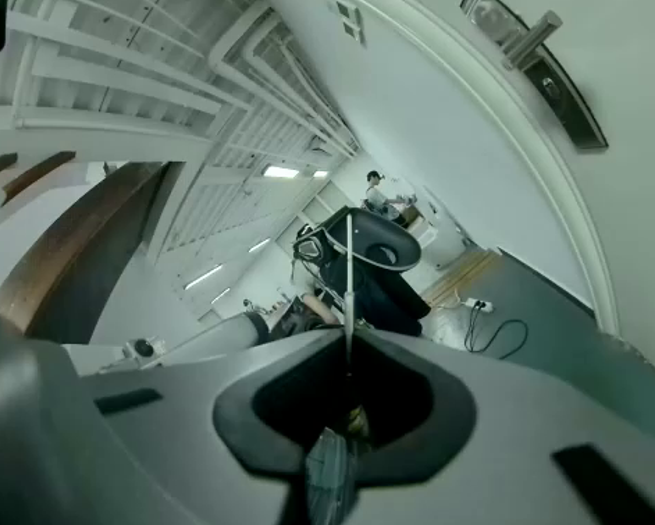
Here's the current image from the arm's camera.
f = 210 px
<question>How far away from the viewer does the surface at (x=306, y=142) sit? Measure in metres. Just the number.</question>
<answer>3.304</answer>
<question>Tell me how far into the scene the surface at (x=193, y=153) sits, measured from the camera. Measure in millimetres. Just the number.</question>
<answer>1497</answer>
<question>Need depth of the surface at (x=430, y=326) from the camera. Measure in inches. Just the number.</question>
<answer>59.7</answer>
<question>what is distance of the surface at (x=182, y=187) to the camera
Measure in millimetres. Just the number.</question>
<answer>1709</answer>
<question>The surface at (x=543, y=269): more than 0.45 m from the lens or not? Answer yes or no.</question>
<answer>yes</answer>
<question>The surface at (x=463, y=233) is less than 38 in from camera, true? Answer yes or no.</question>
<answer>no</answer>
